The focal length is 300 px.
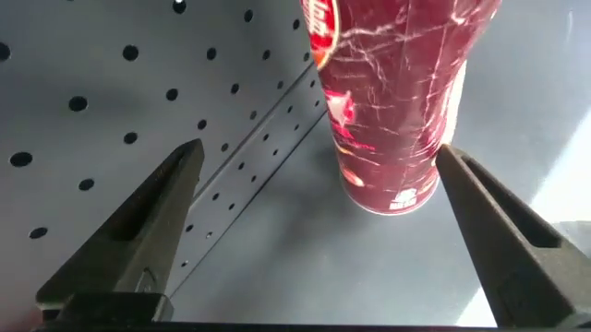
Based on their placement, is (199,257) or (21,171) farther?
(199,257)

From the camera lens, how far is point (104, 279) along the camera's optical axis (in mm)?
69

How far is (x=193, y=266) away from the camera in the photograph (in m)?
0.212

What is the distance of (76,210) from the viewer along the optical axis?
12.5 centimetres

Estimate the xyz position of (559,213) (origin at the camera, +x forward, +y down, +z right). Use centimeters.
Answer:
(18.7, 2.7, 16.5)

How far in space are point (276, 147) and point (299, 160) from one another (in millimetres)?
26

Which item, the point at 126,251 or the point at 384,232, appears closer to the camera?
the point at 126,251

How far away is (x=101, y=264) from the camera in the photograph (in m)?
0.072

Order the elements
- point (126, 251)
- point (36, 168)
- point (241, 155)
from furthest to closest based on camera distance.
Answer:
point (241, 155), point (36, 168), point (126, 251)

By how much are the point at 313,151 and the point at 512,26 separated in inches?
7.80

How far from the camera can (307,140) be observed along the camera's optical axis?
0.239 metres

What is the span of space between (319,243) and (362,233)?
1.16 inches

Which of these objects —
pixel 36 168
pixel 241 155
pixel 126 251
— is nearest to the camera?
pixel 126 251

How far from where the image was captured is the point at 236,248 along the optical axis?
0.707ft

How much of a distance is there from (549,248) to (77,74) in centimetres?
15.0

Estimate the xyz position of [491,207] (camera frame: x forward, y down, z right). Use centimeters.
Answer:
(9.2, 1.2, 6.0)

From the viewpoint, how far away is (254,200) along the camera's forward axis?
227mm

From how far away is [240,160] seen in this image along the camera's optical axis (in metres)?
0.191

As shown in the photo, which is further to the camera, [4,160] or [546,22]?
[546,22]

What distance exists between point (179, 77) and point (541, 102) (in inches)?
9.69

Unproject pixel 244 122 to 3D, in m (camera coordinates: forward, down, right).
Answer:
(0.175, -0.028, -0.030)

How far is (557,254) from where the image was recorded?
7.7 cm

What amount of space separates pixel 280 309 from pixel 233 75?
0.477 ft
